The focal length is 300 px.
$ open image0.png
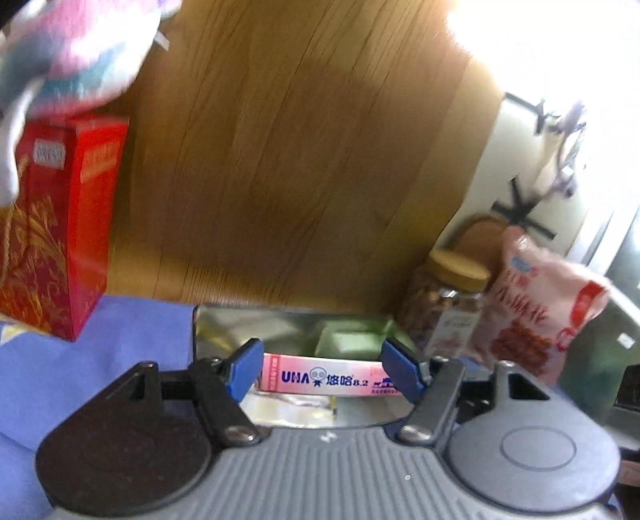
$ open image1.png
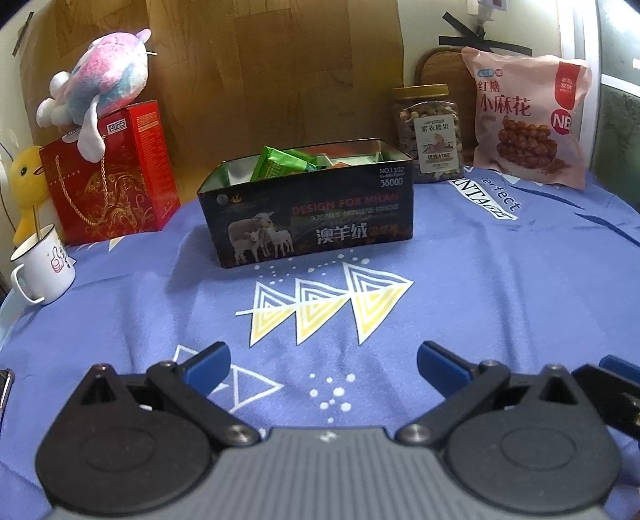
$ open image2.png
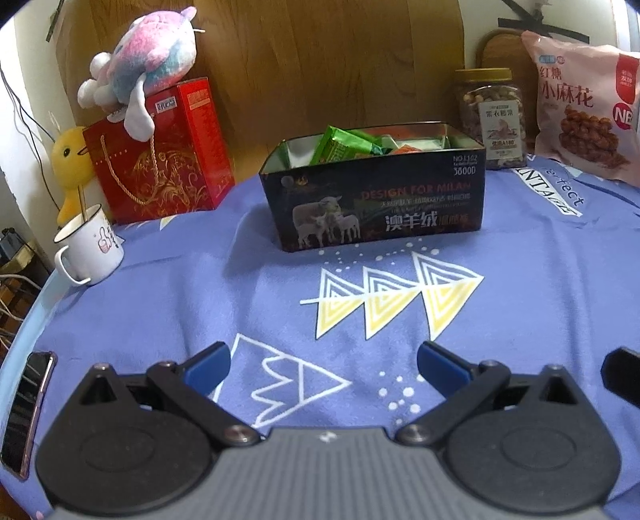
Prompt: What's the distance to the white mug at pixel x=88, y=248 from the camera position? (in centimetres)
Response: approximately 30cm

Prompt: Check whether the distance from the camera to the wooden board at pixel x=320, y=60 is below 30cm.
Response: no

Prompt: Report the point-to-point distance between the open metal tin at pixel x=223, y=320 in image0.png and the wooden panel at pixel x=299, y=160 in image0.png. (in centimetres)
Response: approximately 19cm

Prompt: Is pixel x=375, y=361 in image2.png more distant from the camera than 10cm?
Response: yes

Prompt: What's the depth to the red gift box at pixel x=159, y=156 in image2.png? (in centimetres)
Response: approximately 36cm

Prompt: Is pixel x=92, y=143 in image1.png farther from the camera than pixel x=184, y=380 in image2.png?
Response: yes

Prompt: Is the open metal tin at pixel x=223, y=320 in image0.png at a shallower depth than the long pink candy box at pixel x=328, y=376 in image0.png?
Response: no

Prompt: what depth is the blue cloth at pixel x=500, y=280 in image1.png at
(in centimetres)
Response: approximately 23cm

